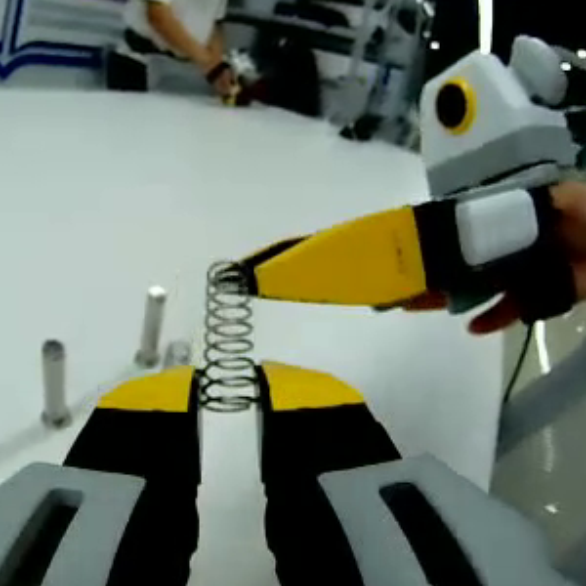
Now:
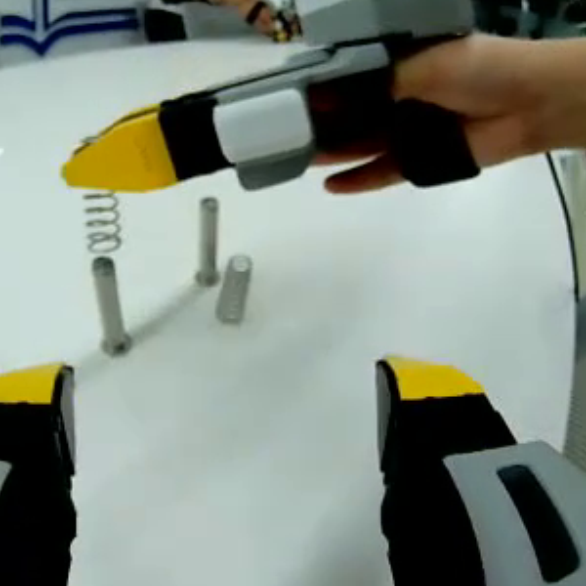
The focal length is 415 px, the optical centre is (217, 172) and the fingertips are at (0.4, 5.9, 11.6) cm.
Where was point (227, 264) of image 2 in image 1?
[167, 348]
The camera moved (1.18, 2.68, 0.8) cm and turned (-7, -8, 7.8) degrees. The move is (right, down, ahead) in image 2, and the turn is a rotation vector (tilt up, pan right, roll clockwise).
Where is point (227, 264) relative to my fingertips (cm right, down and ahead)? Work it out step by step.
Same point in image 1: (167, 348)
Lens distortion: too large to triangulate
Estimated depth: about 26.9 cm
Right of the camera = (x - centre x) * depth / focal length = (227 - 217) * 26.9 / 415 = 0.6 cm
Down from the camera = (y - centre y) * depth / focal length = (264 - 172) * 26.9 / 415 = 6.0 cm
From the fingertips = (right, down, depth) - fingertips = (0.6, 6.0, 26.9) - (0.4, 5.9, 11.6) = (0.2, 0.1, 15.3) cm
Between the fingers? no
